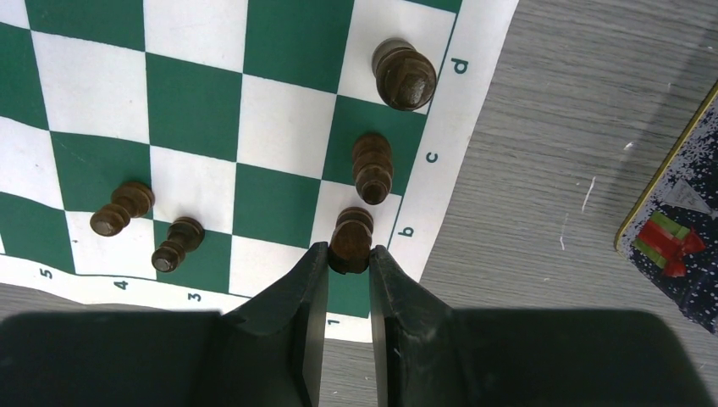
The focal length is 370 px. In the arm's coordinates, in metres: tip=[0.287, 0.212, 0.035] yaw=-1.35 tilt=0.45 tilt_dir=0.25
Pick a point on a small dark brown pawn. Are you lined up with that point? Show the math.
Small dark brown pawn: at (133, 197)
Where the gripper would land: (347, 252)
Gap right in the picture ≈ -0.091 m
Gap up in the picture ≈ 0.018 m
Picture right, in the arm's axes = (cos(yaw), sin(yaw)) = (cos(-1.35), sin(-1.35)) = (0.219, -0.976)
Picture up, in the arm's axes = (-sin(yaw), cos(yaw)) = (0.976, 0.219)
Move = gap right × picture right + gap up × picture up = -0.091 × (0.219, -0.976) + 0.018 × (0.976, 0.219) = (-0.002, 0.093) m
New position = tip + move = (0.287, 0.212) + (-0.002, 0.093) = (0.285, 0.305) m
Length of the move = √((-0.002)² + 0.093²) = 0.093 m
Lined up (within 0.02 m)? 0.093 ≥ 0.02, so no
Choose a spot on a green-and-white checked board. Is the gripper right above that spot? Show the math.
Green-and-white checked board: at (205, 97)
Where the gripper would land: (347, 252)
Gap right in the picture ≈ -0.056 m
Gap up in the picture ≈ 0.059 m
Picture right, in the arm's axes = (cos(yaw), sin(yaw)) = (cos(-1.35), sin(-1.35)) = (0.219, -0.976)
Picture up, in the arm's axes = (-sin(yaw), cos(yaw)) = (0.976, 0.219)
Move = gap right × picture right + gap up × picture up = -0.056 × (0.219, -0.976) + 0.059 × (0.976, 0.219) = (0.045, 0.068) m
New position = tip + move = (0.287, 0.212) + (0.045, 0.068) = (0.332, 0.280) m
Length of the move = √(0.045² + 0.068²) = 0.082 m
Lined up (within 0.02 m)? 0.082 ≥ 0.02, so no
